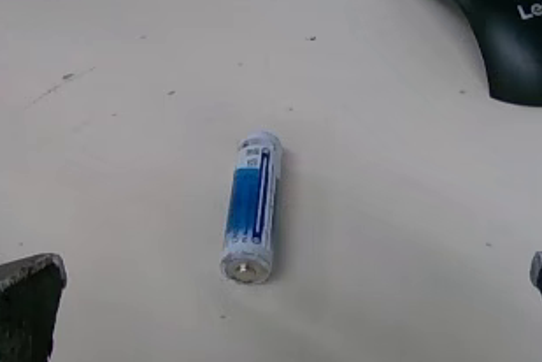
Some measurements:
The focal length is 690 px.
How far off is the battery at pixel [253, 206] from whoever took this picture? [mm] It's 188 millimetres away.
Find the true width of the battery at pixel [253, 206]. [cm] 1.3 centimetres, roughly.
